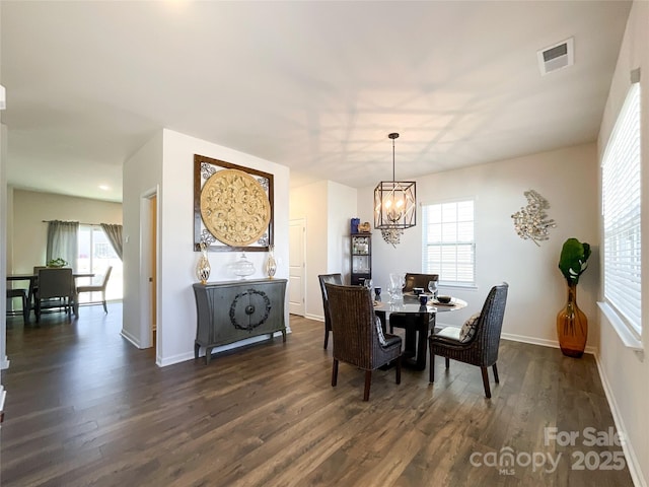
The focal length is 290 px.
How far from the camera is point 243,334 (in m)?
3.66

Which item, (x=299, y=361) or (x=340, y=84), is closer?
(x=340, y=84)

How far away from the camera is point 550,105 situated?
274 cm

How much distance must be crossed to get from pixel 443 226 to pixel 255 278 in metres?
3.27

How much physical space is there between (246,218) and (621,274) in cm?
388

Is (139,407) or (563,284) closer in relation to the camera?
(139,407)

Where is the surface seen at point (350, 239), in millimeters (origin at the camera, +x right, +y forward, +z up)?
(523, 5836, 72)

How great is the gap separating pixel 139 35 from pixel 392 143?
2.71 meters

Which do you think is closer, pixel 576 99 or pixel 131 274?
pixel 576 99

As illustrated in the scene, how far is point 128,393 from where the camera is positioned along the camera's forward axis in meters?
2.62

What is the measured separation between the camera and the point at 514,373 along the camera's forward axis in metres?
3.03

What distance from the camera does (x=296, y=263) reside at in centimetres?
594

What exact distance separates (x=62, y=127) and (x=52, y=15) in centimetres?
202

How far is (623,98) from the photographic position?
76.7 inches

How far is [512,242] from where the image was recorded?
427cm

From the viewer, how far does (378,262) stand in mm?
5758

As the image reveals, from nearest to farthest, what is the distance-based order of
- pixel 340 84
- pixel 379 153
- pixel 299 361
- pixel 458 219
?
pixel 340 84 → pixel 299 361 → pixel 379 153 → pixel 458 219

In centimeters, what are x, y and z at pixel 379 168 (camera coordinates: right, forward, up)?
(91, 476, 123)

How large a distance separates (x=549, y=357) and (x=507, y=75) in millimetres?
3240

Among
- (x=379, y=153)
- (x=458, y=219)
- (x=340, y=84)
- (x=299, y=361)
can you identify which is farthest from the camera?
(x=458, y=219)

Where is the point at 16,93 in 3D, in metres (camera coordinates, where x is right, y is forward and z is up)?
(-2.72, 2.55, 1.32)

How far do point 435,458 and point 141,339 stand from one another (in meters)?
3.75

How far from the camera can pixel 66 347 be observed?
385cm
